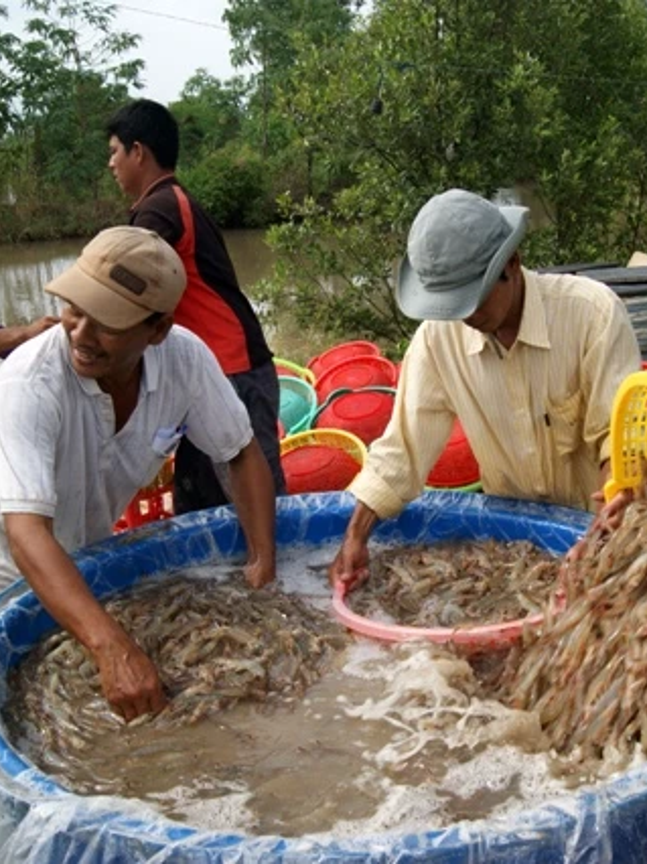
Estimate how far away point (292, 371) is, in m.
7.60
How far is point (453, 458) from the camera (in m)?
5.44
